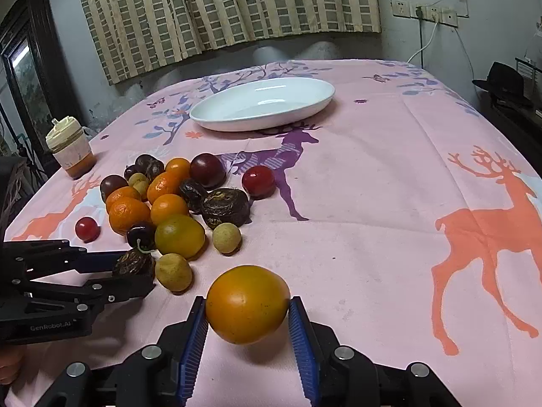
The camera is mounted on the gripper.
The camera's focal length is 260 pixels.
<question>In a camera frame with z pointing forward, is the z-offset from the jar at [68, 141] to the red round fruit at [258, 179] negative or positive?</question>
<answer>negative</answer>
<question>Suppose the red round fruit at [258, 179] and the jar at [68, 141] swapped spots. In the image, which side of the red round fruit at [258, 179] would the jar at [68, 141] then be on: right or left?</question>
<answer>right</answer>
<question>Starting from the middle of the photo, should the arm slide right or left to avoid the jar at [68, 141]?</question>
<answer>right</answer>
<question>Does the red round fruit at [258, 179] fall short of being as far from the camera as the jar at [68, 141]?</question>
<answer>yes</answer>
